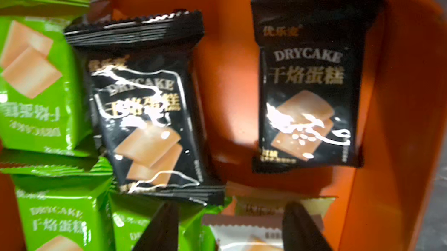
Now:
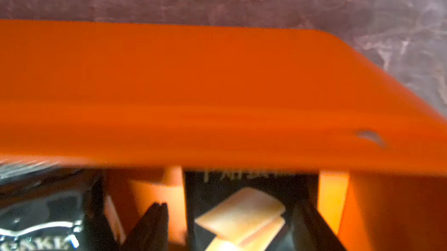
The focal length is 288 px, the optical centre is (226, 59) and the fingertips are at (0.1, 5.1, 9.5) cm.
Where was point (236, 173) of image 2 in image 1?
[298, 78]
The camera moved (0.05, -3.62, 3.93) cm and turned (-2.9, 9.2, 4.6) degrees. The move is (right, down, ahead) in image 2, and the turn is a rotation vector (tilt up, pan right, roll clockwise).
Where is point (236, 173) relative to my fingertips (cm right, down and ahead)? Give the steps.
Same point in image 1: (298, 78)
Lens distortion: small
Without the rotation = (298, 78) rotated by (2.9, -9.2, -4.6) degrees = (251, 59)
Parallax in y = 59 − 173 = -114 px
Pixels from centre = 59 − 59 = 0 px
Depth = (focal length × move down − pixels from centre × move ahead) / parallax = (288 × (-3.62) − 0 × 3.93) / (-114) = (-1042.56 − 0) / (-114) = -1042.56 / (-114) = 9.1 cm
Right of the camera ≈ 0.3 cm
Down from the camera ≈ 3.4 cm
Offset = (right, down, depth) − fingertips = (0.3, 3.4, 9.1) − (0.1, 5.1, 9.5) = (0.2, -1.7, -0.4) cm
Is that point where the fingertips would close? maybe
